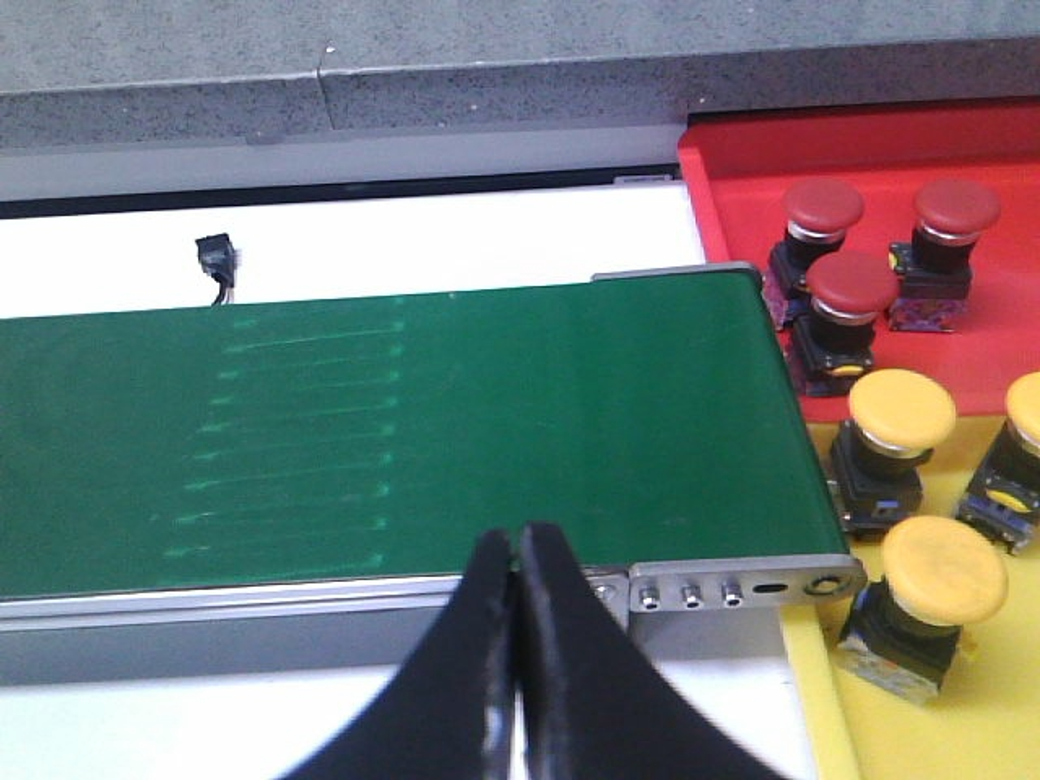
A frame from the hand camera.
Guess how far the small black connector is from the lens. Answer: It's about 49.8 centimeters away.
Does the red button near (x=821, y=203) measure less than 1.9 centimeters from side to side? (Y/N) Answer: N
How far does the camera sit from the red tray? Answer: Depth: 52.3 centimeters.
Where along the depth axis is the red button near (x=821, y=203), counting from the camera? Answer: Depth: 39.3 centimeters.
